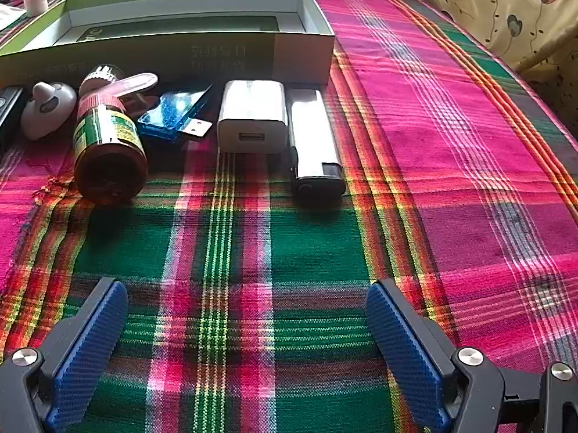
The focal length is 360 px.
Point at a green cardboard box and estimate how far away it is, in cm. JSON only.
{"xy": [282, 45], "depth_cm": 20.3}
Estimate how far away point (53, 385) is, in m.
0.061
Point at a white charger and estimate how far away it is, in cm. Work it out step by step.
Location: (253, 110)
Edges: (219, 116), (287, 116)
Size in the image = 287 − 219 = 68 px
Actual size ≈ 3.1 cm
Depth = focal length × actual size ÷ size in the image = 360 × 3.1 ÷ 68 = 16.4 cm
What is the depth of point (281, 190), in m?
0.157
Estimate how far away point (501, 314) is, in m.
0.108
